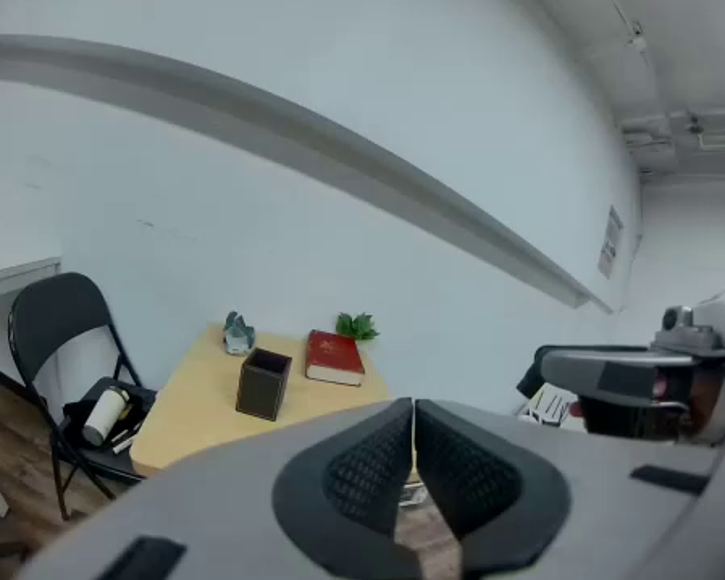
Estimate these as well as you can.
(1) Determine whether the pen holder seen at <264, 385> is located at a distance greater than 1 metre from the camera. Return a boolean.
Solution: False
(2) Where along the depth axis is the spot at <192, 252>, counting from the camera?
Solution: Around 0.802 metres.
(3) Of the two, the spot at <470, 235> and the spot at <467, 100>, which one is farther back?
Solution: That's the spot at <470, 235>.
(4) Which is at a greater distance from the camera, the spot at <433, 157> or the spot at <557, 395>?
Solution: Looks like the spot at <557, 395>.
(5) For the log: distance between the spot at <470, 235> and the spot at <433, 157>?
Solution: Just about 0.464 metres.
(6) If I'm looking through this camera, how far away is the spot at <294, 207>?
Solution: 0.862 metres or so.
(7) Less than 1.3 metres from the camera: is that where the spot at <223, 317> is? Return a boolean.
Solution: True
